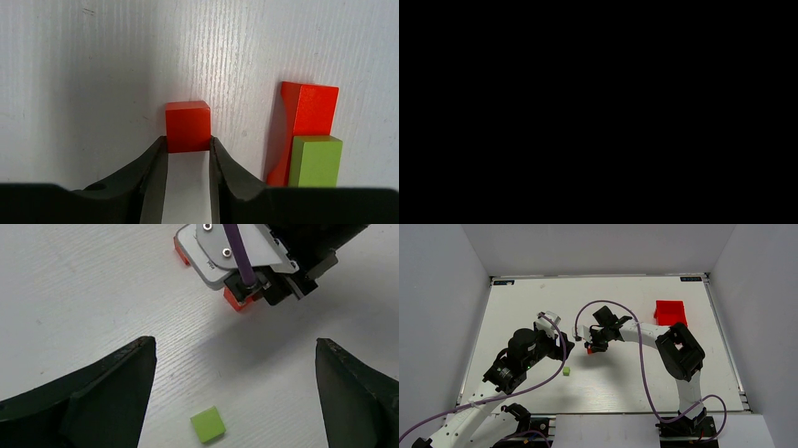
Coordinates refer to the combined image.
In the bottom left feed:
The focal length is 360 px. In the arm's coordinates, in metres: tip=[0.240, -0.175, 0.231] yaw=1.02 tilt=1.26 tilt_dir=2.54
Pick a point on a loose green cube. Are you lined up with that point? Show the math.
Loose green cube: pixel (206, 426)
Spot straight below the gripper: (208, 402)
Error right in the image ≈ -0.001 m
Error up in the image ≈ -0.023 m
Image right, in the arm's axes = (cos(yaw), sin(yaw)) = (cos(1.02), sin(1.02)) = (0.523, 0.852)
Image up, in the arm's axes = (-sin(yaw), cos(yaw)) = (-0.852, 0.523)
Move = error right × image right + error up × image up = -0.001 × (0.523, 0.852) + (-0.023) × (-0.852, 0.523) = (0.019, -0.013) m
New position = tip + move = (0.240, -0.175) + (0.019, -0.013) = (0.259, -0.188) m
Distance to move = √(0.019² + (-0.013)²) = 0.023 m
Lined up (within 0.02 m)? 0.023 ≥ 0.02, so no
